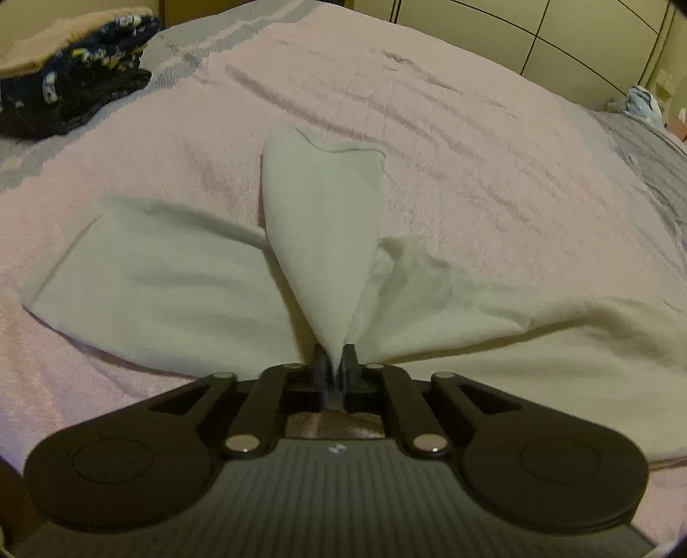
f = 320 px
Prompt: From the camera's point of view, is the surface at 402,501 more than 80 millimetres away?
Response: no

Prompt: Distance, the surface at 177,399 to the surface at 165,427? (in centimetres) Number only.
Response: 1.8

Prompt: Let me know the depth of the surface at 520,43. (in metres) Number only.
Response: 1.172

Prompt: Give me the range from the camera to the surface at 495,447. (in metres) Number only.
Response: 0.056

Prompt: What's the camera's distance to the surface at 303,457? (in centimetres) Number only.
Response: 5.9

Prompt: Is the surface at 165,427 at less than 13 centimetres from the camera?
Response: yes

